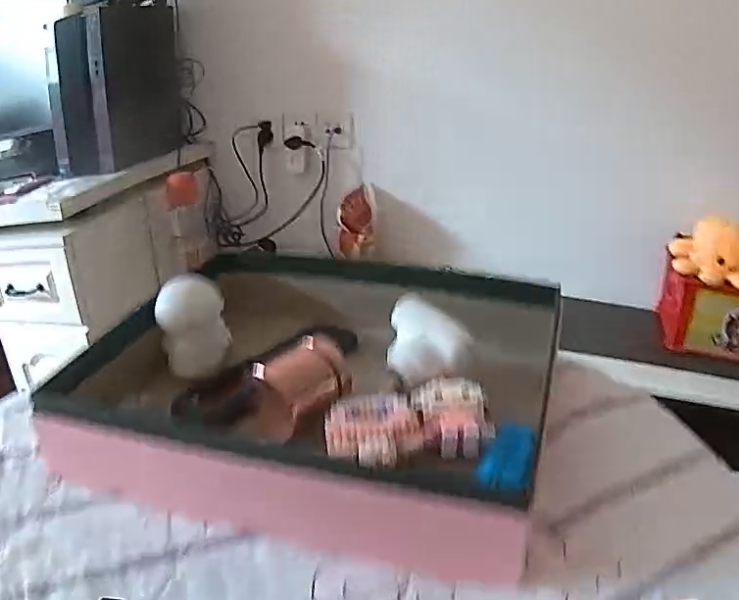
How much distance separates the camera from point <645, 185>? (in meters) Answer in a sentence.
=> From where the picture was taken, point <645, 185> is about 1.211 m away.
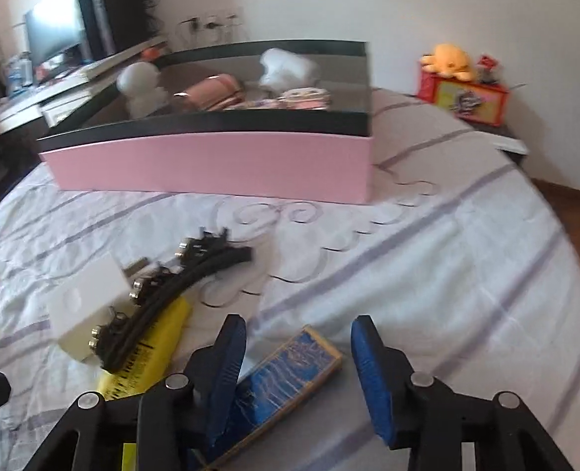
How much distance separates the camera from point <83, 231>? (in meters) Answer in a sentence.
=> From where the picture was taken, point <83, 231> is about 0.185 m away.
